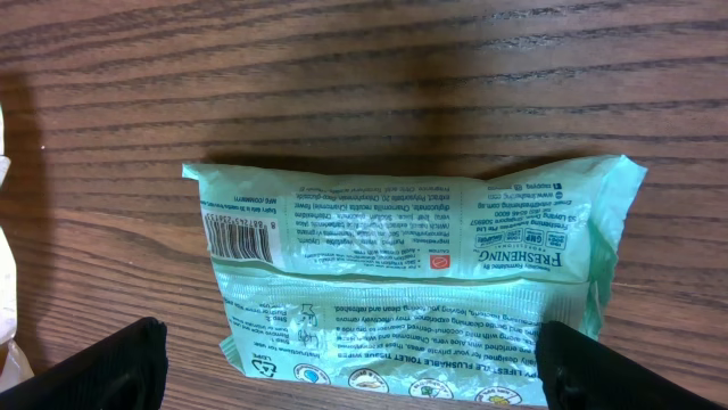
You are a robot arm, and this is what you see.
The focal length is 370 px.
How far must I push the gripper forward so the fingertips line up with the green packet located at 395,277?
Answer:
Around 1.4 centimeters to go.
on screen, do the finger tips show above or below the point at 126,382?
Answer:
The finger tips appear above the point at 126,382 in the picture.
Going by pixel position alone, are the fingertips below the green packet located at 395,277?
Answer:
Yes.
